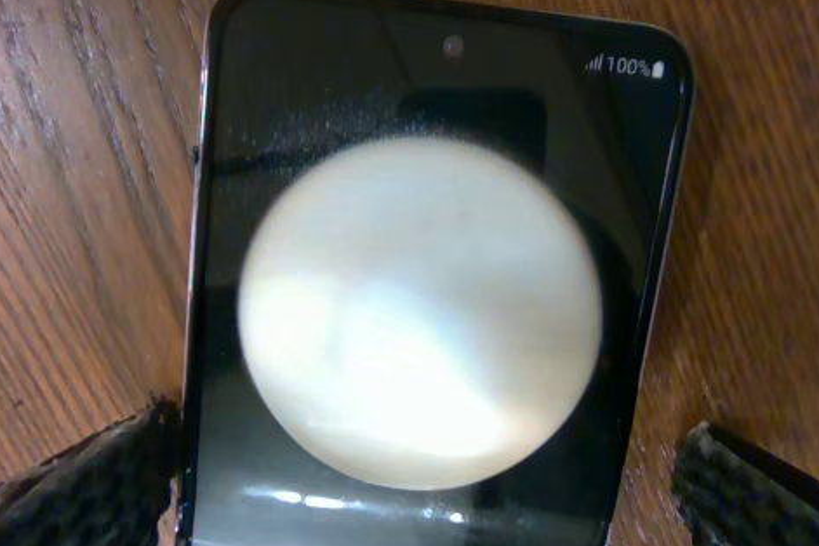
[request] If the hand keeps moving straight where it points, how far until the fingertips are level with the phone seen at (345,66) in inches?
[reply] 0.6 inches
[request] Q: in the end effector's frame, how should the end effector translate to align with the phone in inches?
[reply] left 0.5 inches, then up 2.4 inches
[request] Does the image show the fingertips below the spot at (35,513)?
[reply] no
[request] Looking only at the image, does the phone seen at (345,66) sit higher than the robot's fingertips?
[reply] yes
